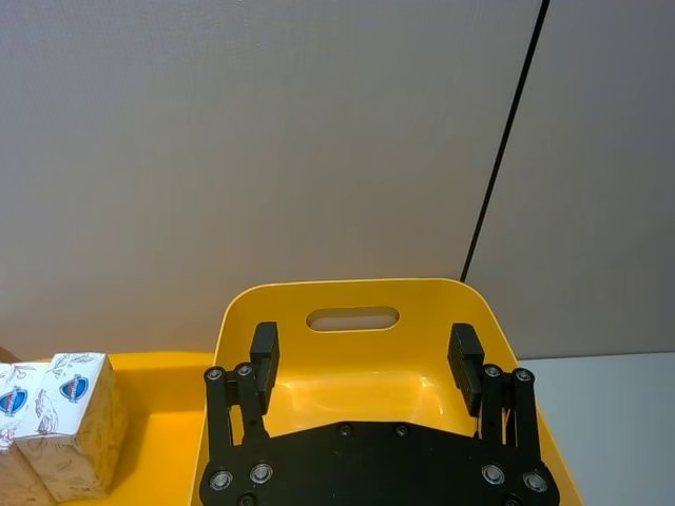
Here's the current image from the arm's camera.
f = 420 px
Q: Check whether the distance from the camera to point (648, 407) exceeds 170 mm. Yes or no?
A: yes
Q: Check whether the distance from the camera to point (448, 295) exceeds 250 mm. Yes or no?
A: yes
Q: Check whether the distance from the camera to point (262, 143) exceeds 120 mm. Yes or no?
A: yes
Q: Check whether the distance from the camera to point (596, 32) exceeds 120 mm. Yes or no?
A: yes
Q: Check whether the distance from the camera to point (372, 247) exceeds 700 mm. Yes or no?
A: no
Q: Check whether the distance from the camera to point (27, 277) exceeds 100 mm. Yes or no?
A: yes
